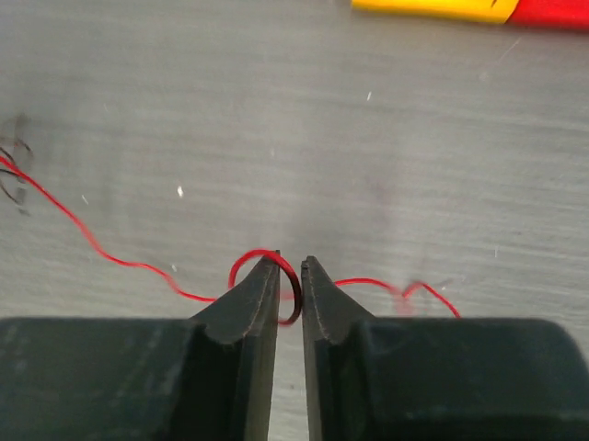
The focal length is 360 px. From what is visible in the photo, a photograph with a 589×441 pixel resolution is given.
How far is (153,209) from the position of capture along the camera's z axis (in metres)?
0.294

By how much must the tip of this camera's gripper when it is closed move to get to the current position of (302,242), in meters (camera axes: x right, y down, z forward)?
(0.008, 0.000, 0.138)

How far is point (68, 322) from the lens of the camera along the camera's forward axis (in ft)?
0.114

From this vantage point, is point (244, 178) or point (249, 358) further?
point (244, 178)

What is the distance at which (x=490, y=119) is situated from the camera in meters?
0.289

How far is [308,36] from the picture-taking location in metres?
0.299

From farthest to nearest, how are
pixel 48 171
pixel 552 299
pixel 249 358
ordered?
pixel 48 171 > pixel 552 299 > pixel 249 358

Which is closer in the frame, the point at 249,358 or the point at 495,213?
the point at 249,358

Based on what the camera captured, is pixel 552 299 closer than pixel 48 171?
Yes

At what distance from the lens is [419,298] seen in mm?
281

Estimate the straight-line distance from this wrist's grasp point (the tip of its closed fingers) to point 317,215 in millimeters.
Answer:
142

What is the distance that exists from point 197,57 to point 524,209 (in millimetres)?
294

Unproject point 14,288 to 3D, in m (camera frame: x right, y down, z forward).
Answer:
(-0.232, 0.057, 0.293)

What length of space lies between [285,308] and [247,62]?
20.4 cm

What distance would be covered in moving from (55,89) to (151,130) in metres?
0.092

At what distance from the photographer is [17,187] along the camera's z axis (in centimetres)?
29.9

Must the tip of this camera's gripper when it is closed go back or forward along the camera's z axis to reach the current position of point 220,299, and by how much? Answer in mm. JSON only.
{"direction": "back", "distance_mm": 54}

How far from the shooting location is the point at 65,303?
0.291 meters

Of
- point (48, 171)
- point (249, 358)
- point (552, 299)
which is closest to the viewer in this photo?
point (249, 358)

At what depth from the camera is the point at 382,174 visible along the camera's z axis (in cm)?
28.9

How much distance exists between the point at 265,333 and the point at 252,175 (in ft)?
0.700

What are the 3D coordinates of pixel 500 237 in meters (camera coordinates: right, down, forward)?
(0.161, 0.014, 0.282)

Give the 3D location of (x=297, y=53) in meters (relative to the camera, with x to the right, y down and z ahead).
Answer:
(0.001, -0.138, 0.298)

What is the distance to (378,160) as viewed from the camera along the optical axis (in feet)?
0.950

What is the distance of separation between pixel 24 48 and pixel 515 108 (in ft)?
1.364

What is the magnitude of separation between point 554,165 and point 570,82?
7.0 centimetres

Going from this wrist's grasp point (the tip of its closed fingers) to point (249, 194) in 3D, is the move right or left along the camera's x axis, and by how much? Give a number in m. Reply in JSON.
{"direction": "left", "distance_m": 0.034}
